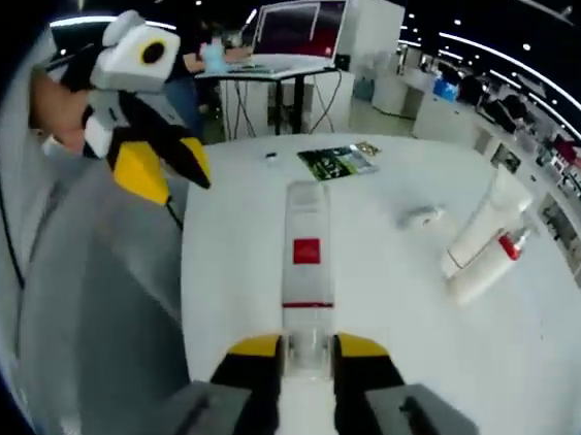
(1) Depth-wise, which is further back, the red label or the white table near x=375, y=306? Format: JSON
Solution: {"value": "white table"}
